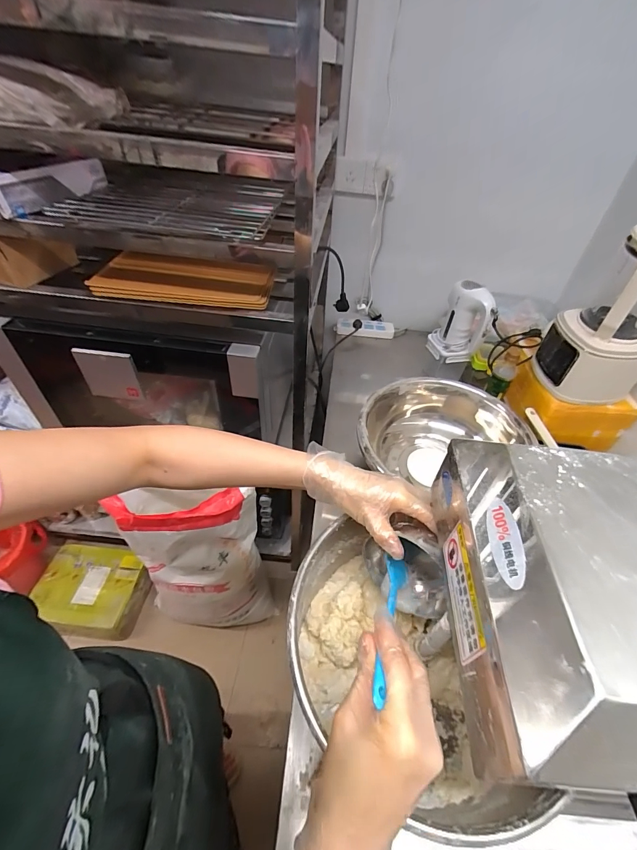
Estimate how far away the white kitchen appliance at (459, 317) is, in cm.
103.8
